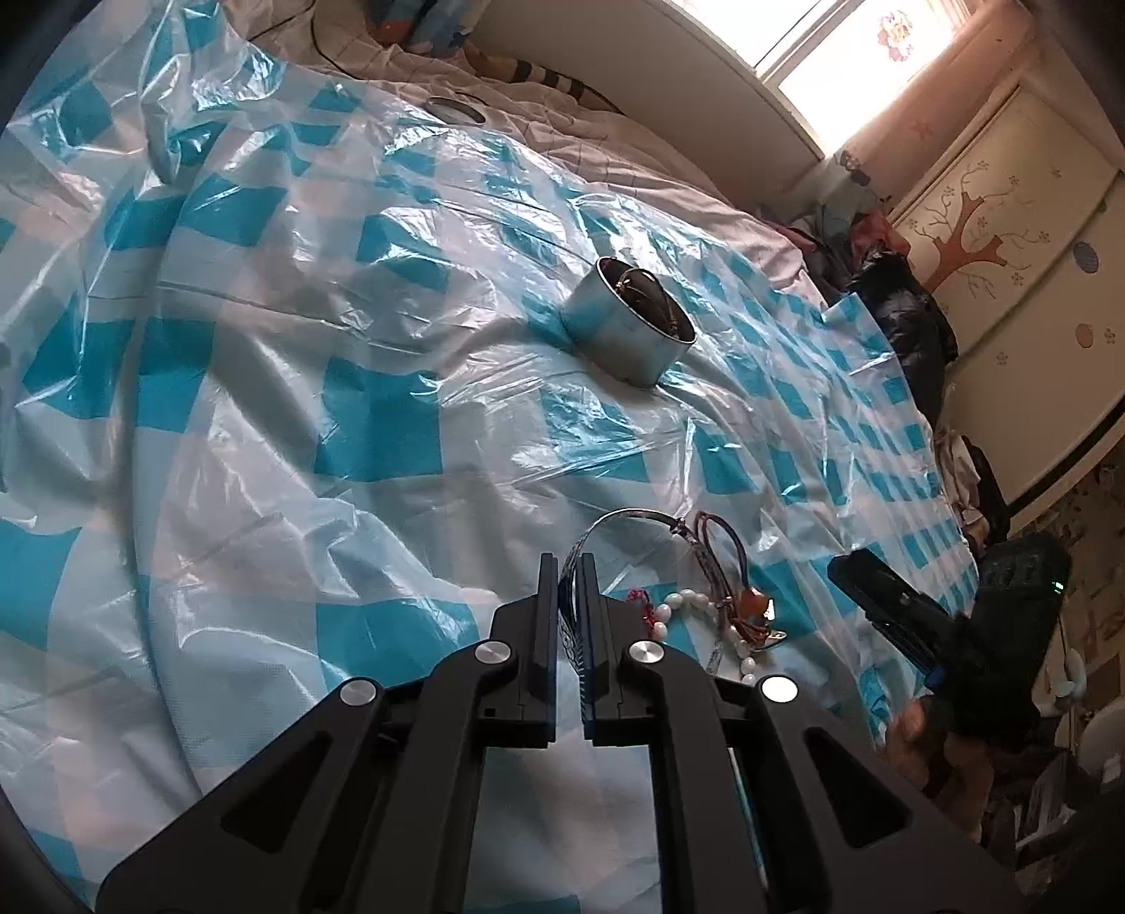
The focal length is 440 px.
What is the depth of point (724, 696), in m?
0.070
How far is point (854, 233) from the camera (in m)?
1.033
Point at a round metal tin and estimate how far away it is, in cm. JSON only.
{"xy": [630, 324], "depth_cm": 27.7}
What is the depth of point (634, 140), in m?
0.801
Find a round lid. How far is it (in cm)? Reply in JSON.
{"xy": [453, 110], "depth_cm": 48.3}
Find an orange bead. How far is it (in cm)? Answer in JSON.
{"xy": [756, 605], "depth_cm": 21.0}
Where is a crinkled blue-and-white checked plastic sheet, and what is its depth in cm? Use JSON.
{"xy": [316, 366], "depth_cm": 16.2}
